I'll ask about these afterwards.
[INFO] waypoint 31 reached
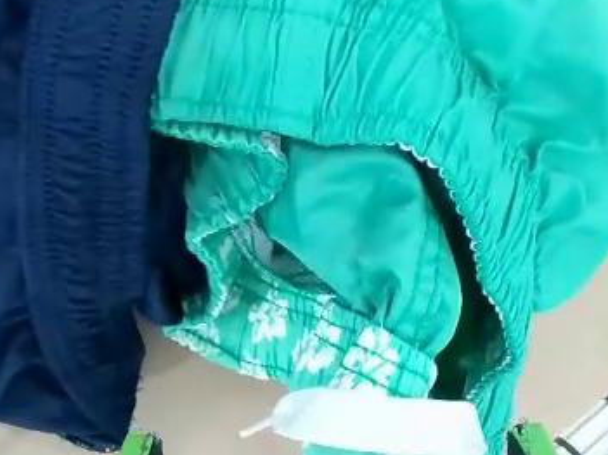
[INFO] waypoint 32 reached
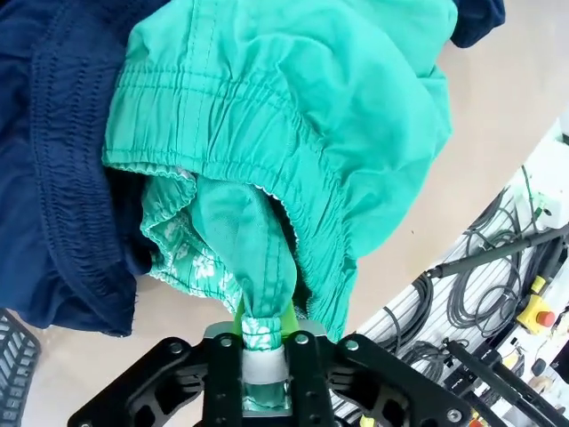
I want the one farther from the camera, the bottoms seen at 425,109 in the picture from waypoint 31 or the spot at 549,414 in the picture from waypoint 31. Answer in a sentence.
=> It would be the spot at 549,414 in the picture from waypoint 31.
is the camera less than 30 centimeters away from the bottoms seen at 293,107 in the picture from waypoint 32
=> yes
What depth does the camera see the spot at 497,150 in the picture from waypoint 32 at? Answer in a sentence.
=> The depth is 28.6 centimeters.
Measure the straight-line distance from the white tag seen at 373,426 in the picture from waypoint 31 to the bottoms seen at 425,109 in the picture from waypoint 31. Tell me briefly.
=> Estimated: 7.7 centimeters.
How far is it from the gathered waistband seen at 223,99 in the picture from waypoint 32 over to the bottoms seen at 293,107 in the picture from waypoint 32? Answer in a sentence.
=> It comes to 2.6 centimeters.
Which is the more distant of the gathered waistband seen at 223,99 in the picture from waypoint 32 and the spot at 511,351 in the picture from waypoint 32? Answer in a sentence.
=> The spot at 511,351 in the picture from waypoint 32 is further away.
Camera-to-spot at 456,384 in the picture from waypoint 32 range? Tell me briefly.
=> Around 63.1 centimeters.
